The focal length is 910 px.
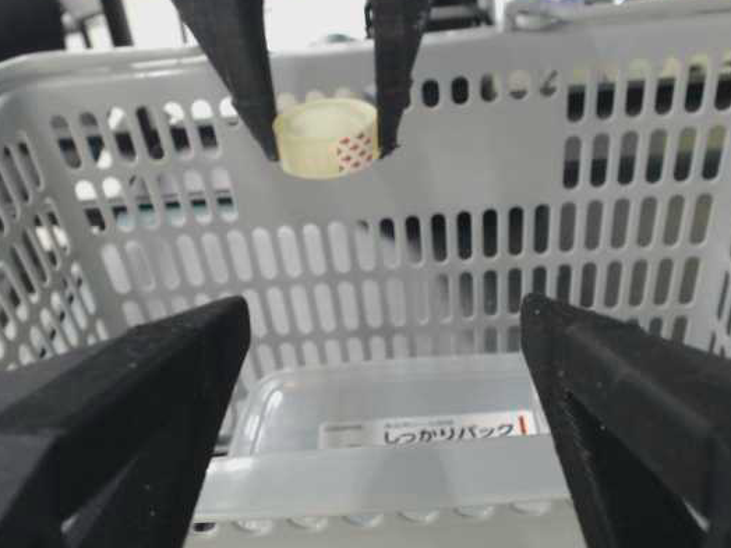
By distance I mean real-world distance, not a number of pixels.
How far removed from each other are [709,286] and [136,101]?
0.287 metres

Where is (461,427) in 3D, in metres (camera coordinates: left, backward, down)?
(-0.042, -0.398, 0.068)

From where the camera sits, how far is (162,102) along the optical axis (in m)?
0.400

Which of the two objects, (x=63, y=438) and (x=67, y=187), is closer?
(x=63, y=438)

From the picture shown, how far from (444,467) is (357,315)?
0.237 meters

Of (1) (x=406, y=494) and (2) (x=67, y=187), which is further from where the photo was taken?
(2) (x=67, y=187)

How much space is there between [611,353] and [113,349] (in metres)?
0.065

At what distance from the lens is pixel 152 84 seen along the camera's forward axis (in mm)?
394

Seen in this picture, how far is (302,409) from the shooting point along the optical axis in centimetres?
42.1

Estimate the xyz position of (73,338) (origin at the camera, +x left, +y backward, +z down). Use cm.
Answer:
(14.2, -43.9, 3.1)

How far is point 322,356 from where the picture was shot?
0.468 m

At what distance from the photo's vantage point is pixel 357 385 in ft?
1.401

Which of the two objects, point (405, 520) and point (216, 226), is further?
point (216, 226)

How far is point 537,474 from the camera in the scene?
0.703 ft

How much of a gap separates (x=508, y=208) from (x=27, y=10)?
2.464 ft

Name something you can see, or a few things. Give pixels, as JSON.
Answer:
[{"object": "shopping basket", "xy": [596, 145]}]

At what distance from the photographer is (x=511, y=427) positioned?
1.298 feet

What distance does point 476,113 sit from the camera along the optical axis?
414 mm
